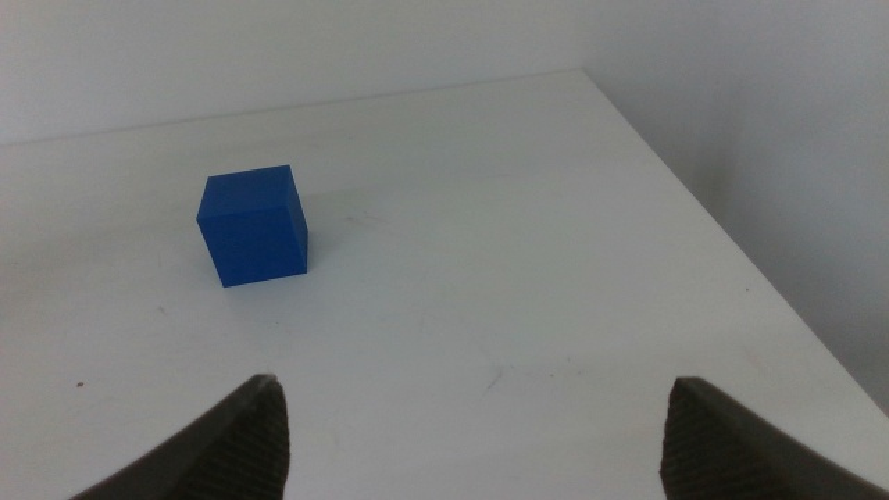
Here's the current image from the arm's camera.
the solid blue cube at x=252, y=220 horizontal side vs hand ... left
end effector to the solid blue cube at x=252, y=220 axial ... 24cm
